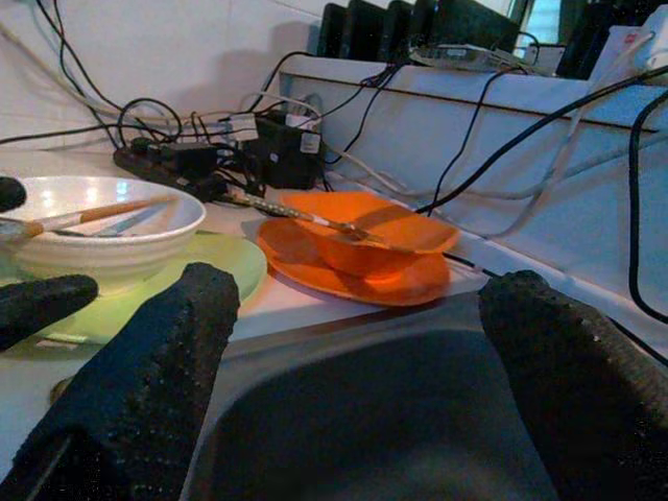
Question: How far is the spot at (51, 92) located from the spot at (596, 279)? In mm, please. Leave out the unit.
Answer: 839

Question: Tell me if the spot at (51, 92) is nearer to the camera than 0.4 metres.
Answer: No

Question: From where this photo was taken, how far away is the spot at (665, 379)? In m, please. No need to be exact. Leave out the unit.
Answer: 0.06

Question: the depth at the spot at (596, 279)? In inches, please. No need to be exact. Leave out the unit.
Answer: 17

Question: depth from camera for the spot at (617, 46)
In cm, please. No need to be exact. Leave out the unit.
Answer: 45

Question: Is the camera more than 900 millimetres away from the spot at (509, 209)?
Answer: No

